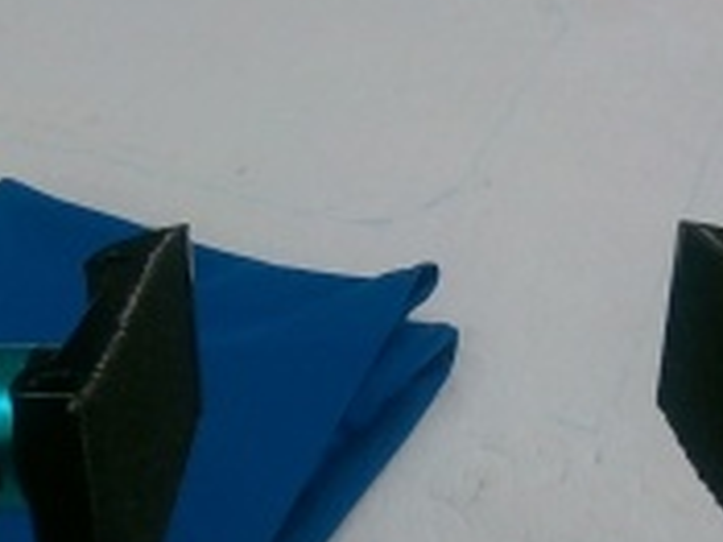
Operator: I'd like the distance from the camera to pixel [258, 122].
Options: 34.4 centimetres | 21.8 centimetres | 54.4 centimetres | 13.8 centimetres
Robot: 34.4 centimetres
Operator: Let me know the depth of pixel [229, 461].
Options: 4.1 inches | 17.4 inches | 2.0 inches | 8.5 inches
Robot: 8.5 inches
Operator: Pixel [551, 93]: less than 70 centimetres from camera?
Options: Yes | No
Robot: Yes
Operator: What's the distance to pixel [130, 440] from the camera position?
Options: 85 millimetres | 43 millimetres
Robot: 85 millimetres
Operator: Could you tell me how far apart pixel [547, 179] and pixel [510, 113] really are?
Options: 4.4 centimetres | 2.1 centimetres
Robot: 4.4 centimetres
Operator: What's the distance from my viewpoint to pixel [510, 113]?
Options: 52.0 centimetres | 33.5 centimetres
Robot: 33.5 centimetres
